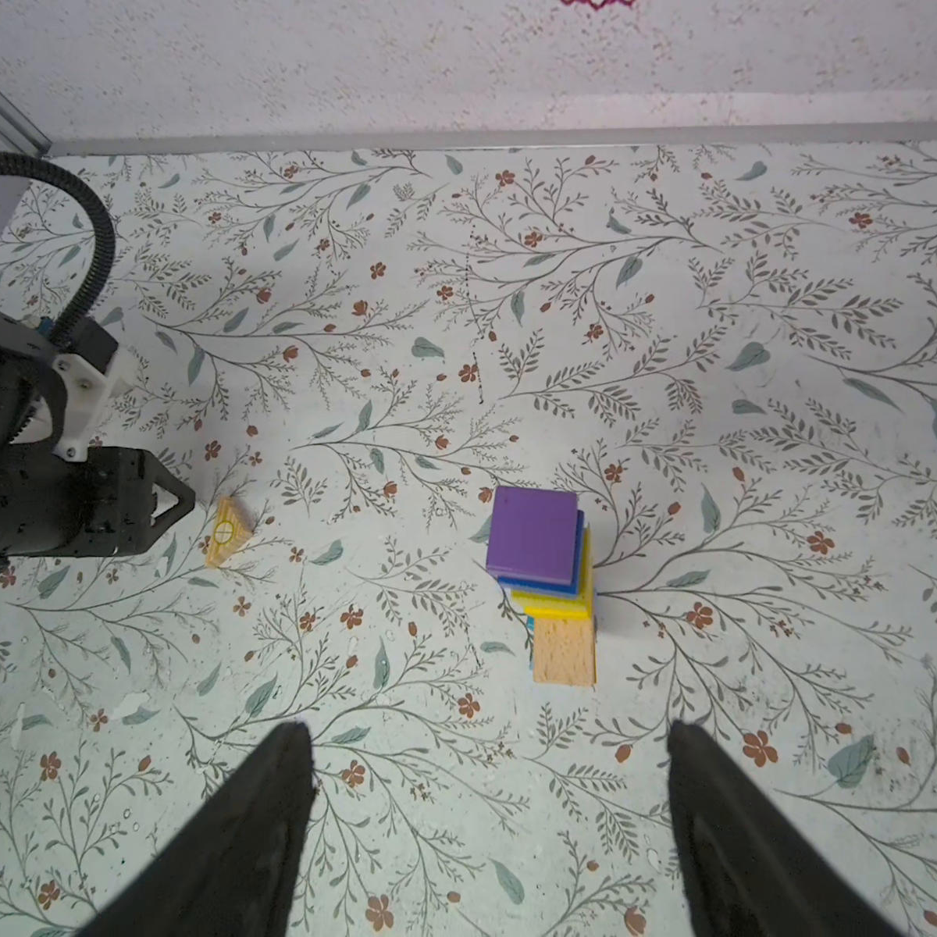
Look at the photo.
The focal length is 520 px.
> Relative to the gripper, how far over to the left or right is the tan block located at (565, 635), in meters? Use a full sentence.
For the fingers to line up with the tan block located at (565, 635), the hand should shift 0.040 m right.
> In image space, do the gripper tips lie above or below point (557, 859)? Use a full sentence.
The gripper tips appear above point (557, 859) in the image.
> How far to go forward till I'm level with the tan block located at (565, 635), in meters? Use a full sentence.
The tan block located at (565, 635) lies ahead of the gripper tips, along the gripper axis, by 0.130 m.
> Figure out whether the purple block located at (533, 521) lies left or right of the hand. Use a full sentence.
Relative to my fingers, the purple block located at (533, 521) is on my right.
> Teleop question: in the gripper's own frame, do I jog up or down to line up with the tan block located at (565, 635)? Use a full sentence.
In the end effector's frame, the vertical direction toward the tan block located at (565, 635) is down.
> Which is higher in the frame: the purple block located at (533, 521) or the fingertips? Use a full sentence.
The purple block located at (533, 521) is higher in the frame.
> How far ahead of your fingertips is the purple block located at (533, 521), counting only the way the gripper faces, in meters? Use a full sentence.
The remaining forward travel before the fingers are even with the purple block located at (533, 521) is 0.095 m.
